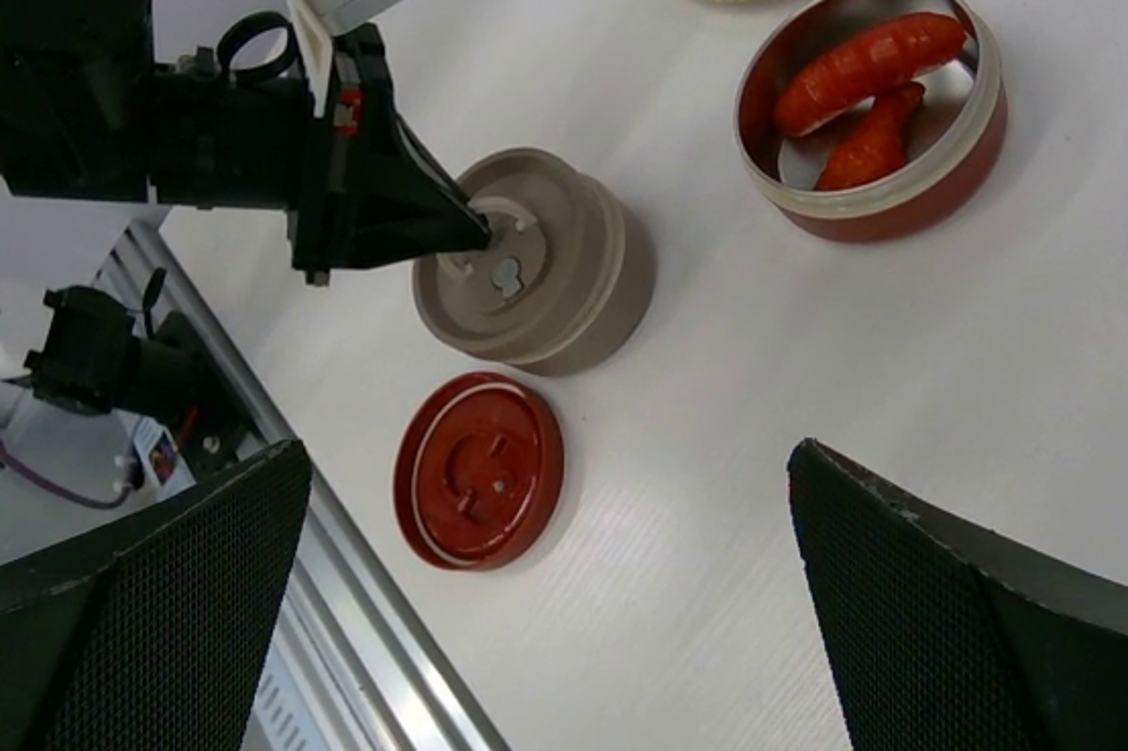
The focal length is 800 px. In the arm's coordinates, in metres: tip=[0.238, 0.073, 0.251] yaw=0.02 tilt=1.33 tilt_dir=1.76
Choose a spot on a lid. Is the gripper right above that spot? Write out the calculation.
Lid: at (479, 463)
Where the gripper would land: (869, 582)
Gap right in the picture ≈ -0.214 m
Gap up in the picture ≈ 0.082 m
Picture right, in the arm's axes = (cos(yaw), sin(yaw)) = (cos(0.02), sin(0.02)) = (1.000, 0.020)
Picture up, in the arm's axes = (-sin(yaw), cos(yaw)) = (-0.020, 1.000)
Move = gap right · picture right + gap up · picture up = -0.214 · (1.000, 0.020) + 0.082 · (-0.020, 1.000) = (-0.216, 0.078) m
Target = tip + move = (0.238, 0.073) + (-0.216, 0.078) = (0.022, 0.151) m
Length of the move = √((-0.216)² + 0.078²) = 0.230 m
Lined up (within 0.02 m)? 0.230 ≥ 0.02, so no
